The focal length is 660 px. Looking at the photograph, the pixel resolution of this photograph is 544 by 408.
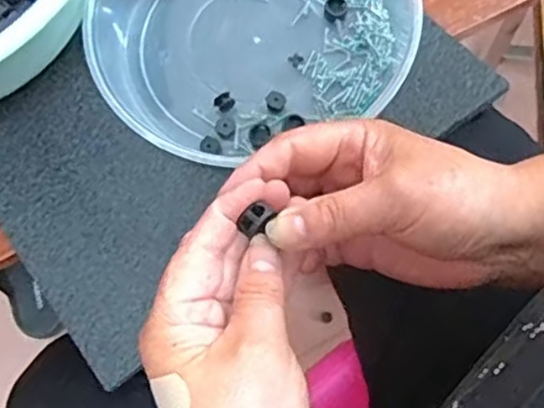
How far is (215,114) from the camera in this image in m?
0.477

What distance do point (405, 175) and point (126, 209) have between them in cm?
24.7

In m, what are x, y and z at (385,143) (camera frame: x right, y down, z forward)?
(0.053, -0.028, 0.304)

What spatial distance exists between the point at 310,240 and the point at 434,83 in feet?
0.784

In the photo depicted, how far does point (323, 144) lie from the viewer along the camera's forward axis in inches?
12.20

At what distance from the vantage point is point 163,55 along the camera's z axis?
1.656 feet

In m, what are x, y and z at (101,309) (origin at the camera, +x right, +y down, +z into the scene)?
(-0.114, 0.071, 0.442)

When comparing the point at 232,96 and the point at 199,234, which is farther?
the point at 232,96

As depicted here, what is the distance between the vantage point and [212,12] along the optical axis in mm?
516

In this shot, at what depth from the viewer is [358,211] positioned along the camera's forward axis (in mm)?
280

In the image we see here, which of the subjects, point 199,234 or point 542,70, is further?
point 542,70

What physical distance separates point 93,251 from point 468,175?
27.3 centimetres

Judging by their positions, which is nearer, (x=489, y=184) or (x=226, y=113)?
(x=489, y=184)

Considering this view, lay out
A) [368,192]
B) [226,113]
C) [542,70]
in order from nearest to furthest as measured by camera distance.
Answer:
[368,192] → [226,113] → [542,70]

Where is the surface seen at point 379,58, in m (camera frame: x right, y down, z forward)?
(0.079, -0.106, 0.480)

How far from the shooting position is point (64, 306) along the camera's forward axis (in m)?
0.443

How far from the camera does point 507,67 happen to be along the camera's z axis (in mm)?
1029

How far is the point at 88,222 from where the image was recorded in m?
0.465

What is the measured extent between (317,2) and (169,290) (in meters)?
0.309

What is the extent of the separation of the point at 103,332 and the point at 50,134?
0.157 metres

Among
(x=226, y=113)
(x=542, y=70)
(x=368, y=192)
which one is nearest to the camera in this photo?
(x=368, y=192)

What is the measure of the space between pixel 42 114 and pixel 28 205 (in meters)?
0.072

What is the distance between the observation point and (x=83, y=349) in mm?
432
